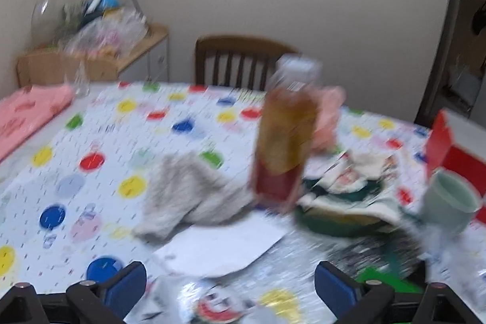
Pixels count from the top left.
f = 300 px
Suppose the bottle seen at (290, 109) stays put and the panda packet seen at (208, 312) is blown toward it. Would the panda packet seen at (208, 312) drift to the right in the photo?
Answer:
Yes.
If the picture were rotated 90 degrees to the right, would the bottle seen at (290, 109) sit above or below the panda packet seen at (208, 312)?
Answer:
Below.
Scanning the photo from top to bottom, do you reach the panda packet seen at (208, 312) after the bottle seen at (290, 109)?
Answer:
Yes.
